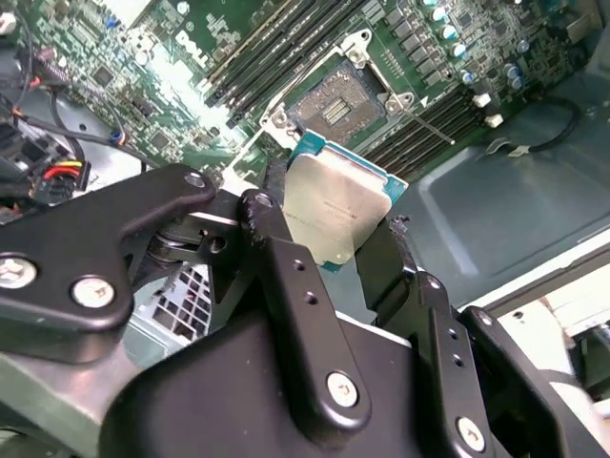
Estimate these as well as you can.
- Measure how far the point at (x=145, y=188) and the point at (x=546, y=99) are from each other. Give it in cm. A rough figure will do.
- Approx. 30 cm
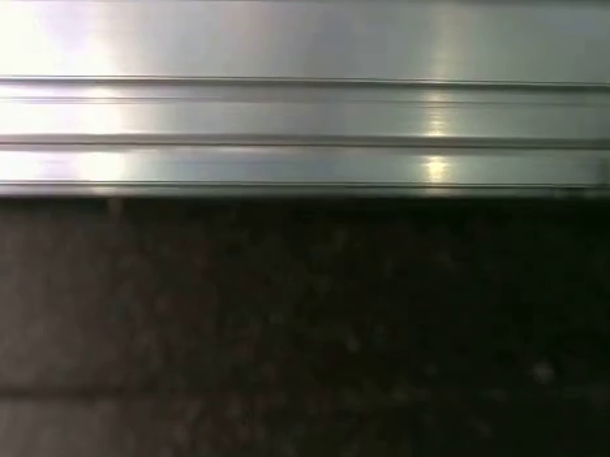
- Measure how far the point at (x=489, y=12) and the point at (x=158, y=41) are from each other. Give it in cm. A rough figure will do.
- Approx. 13 cm
